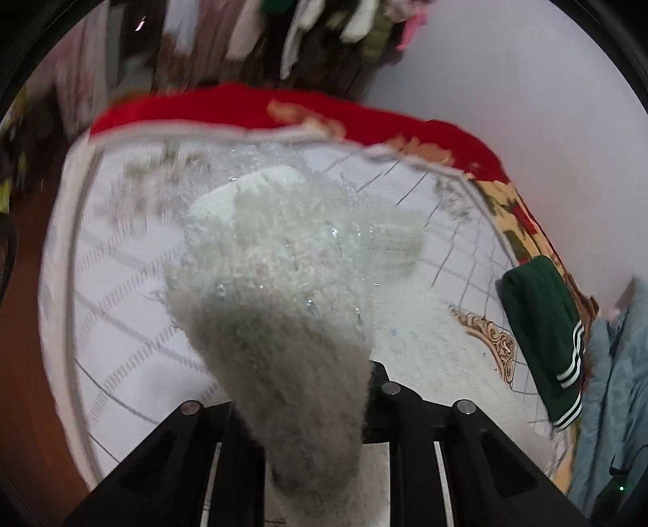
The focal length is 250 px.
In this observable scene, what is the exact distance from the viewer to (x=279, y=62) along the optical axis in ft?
3.373

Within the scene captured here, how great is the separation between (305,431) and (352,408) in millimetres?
15

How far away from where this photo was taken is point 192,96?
12.79 inches

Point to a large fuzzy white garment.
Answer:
(292, 259)

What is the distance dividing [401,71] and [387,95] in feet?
0.732

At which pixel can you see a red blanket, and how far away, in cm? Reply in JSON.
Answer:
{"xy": [259, 109], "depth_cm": 36.5}

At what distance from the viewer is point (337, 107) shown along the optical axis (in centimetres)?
47.8

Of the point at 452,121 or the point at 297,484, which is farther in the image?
the point at 452,121

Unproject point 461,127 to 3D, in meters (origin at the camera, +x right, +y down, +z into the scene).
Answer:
(0.775, -0.838, 1.085)

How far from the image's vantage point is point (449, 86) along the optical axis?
3.373ft

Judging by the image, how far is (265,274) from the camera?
0.059 meters

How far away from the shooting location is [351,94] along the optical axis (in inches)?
63.01

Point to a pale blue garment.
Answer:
(611, 405)

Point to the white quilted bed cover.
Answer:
(121, 292)

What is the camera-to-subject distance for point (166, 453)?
0.044 metres

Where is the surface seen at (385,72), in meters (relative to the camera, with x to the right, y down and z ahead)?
(0.437, -1.475, 1.342)

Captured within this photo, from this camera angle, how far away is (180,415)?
0.057 m

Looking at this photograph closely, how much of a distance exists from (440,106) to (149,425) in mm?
1721

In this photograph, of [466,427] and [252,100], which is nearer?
[466,427]

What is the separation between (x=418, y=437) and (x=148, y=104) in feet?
1.728

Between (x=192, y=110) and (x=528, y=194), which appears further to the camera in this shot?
(x=528, y=194)
